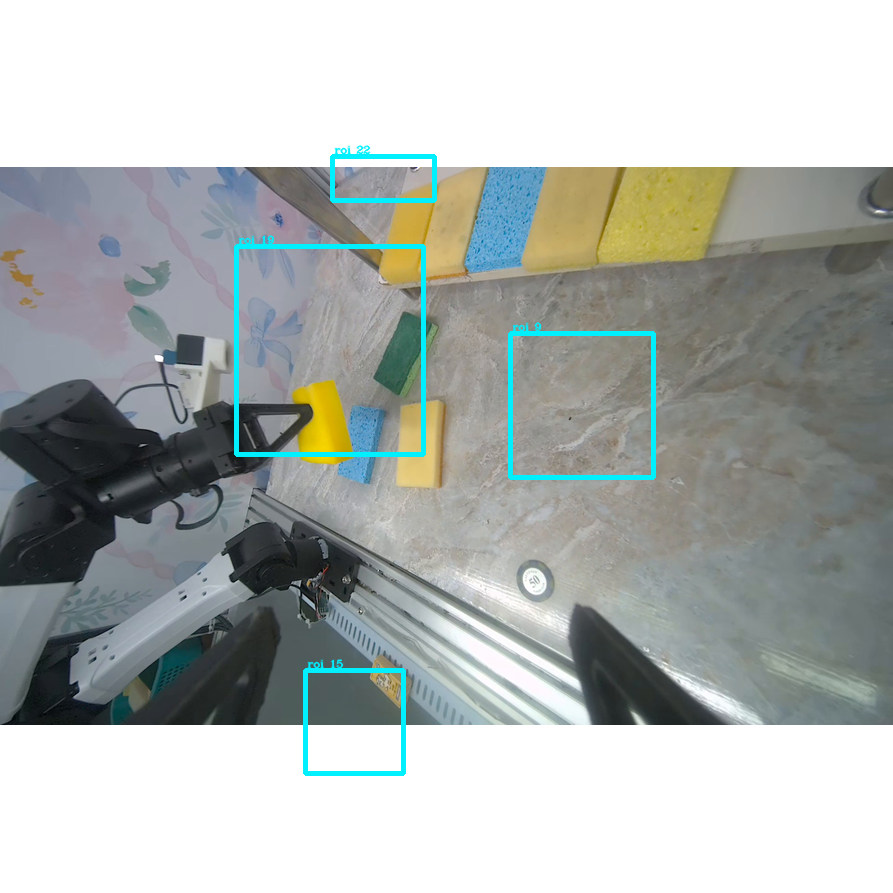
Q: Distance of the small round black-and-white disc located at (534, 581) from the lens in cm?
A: 34.3 cm
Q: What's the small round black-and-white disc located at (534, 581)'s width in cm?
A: 3.9 cm
